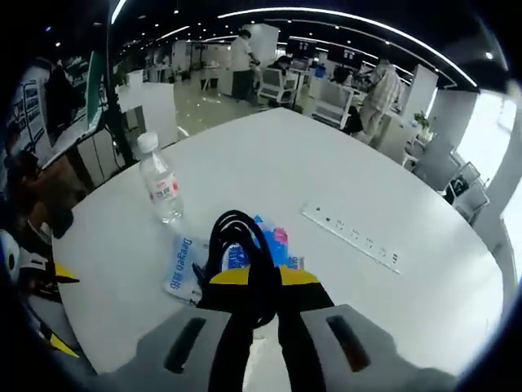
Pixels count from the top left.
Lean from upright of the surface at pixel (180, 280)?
78°.

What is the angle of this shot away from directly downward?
44°.

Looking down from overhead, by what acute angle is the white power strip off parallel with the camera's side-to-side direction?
38°.

